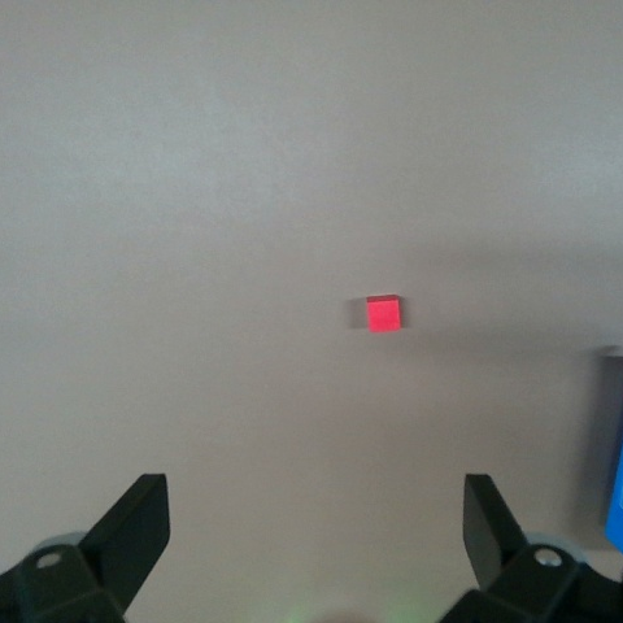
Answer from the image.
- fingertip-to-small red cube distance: 41 cm
